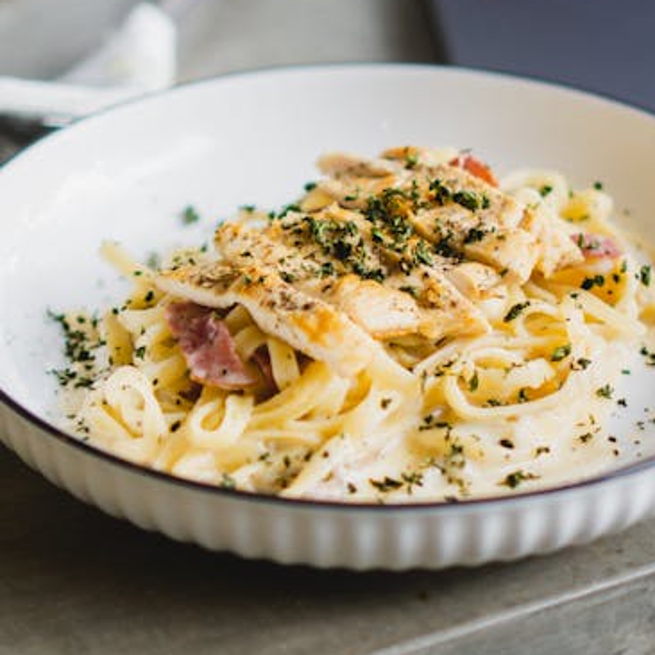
Prompt: Give the depth of the sliced chicken piece near column 353, row 272 relative to the camera.
A) 232.1 centimetres
B) 64.1 centimetres
C) 98.4 centimetres
D) 151.2 centimetres
Response: B) 64.1 centimetres

